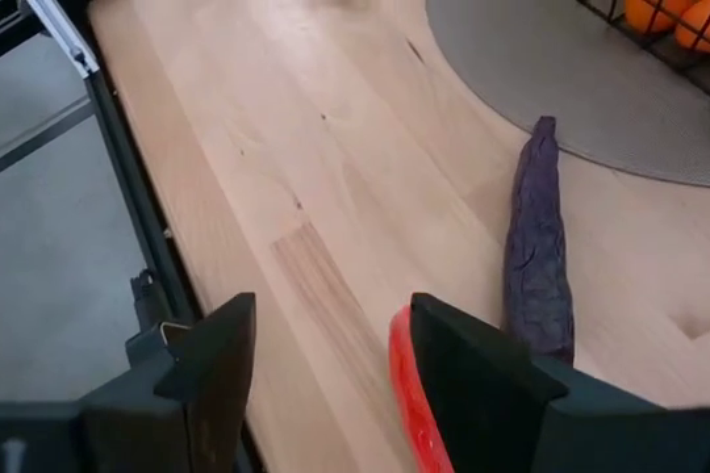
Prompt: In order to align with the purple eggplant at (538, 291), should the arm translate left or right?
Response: Going by the photo, right.

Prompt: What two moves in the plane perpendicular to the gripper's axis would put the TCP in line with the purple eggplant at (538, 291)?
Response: Move 11.4 centimetres to the right and 4.9 centimetres down.

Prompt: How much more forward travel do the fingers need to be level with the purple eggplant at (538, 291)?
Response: Around 10.2 centimetres to go.

